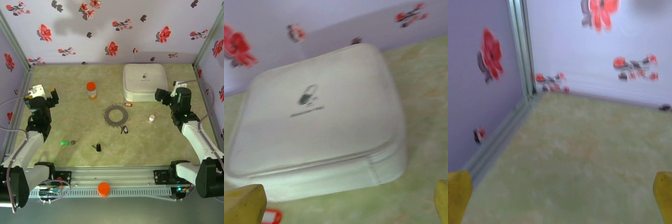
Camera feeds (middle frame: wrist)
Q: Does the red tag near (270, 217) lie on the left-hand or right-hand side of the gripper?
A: left
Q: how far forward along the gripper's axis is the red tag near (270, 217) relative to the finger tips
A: 0.131m
